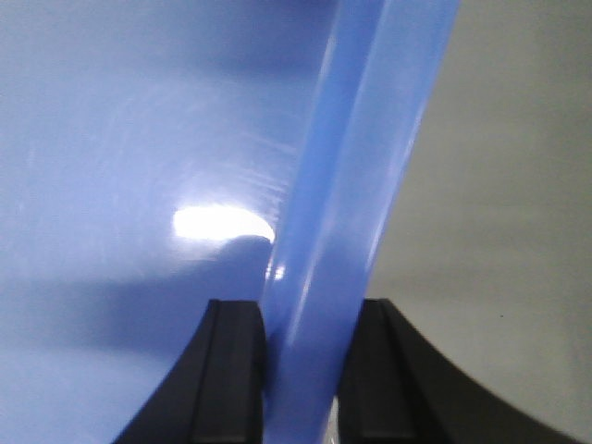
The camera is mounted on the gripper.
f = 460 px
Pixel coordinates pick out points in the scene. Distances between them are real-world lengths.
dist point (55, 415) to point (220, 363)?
Around 11cm
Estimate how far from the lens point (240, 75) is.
Around 15cm
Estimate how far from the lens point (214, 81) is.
Around 15cm
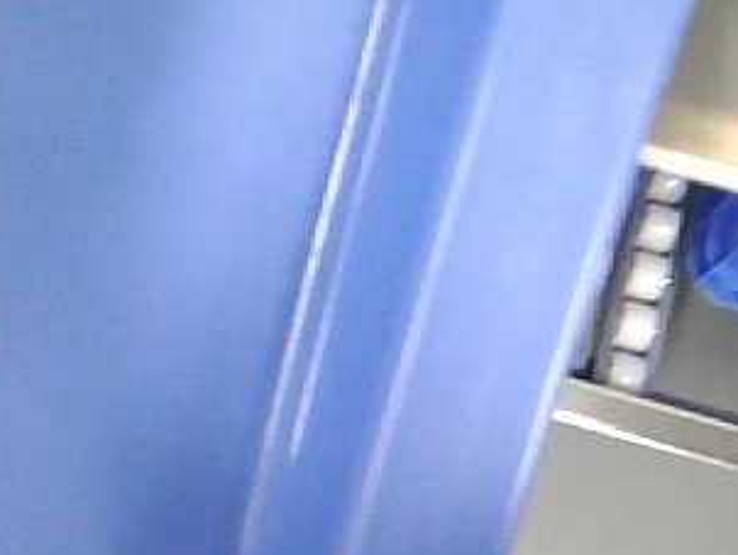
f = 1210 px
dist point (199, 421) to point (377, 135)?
Around 4cm
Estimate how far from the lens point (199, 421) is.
Around 16cm
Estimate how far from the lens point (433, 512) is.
Around 10cm
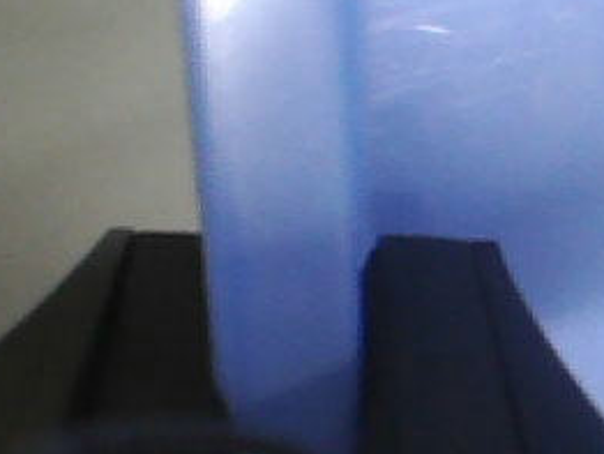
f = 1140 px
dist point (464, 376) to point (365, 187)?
Around 5cm
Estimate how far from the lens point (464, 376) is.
Around 9cm
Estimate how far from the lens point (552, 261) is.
Around 14cm
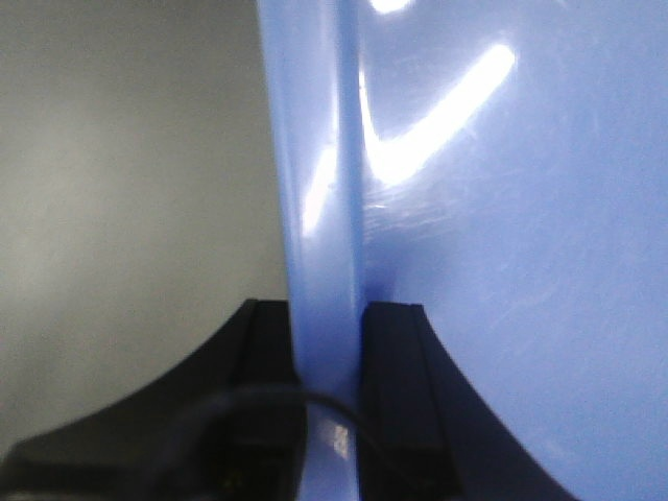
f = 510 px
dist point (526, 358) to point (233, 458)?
Around 11cm
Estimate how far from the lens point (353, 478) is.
Around 10cm
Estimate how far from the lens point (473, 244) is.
Around 15cm
